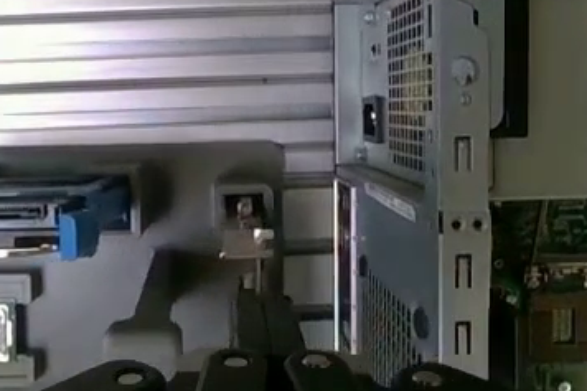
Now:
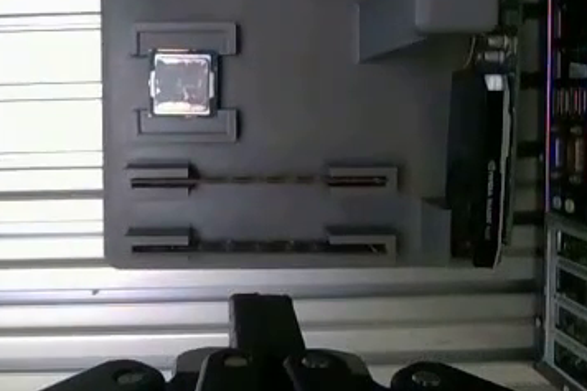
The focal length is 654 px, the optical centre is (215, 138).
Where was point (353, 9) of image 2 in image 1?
[149, 253]
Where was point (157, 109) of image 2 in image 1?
out of view
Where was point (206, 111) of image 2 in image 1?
[5, 357]
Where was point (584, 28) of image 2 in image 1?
[351, 295]
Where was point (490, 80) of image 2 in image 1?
hidden
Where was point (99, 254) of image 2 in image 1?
out of view
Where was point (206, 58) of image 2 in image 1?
[4, 308]
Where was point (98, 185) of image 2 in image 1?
out of view
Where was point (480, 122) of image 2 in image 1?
out of view
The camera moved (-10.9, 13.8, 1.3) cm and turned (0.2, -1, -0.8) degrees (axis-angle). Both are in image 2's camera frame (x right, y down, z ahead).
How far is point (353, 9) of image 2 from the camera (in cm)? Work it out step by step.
In image 1: (149, 253)
Lens distortion: small
Without the rotation = (149, 253) rotated by (-0.2, 1, 0.8) degrees = (159, 254)
Parallax in y = 254 − 9 = 245 px
Pixels from centre = 254 − 138 = 116 px
Depth = (focal length × move down − pixels from centre × move ahead) ÷ parallax = (654 × 13.8 − 116 × 1.3) ÷ 245 = (9025.2 − 150.8) ÷ 245 = 8874.4 ÷ 245 = 36.2 cm
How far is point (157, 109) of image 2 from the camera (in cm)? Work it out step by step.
In image 1: out of view, so can't triangulate
Estimated depth ≈ 35.1 cm
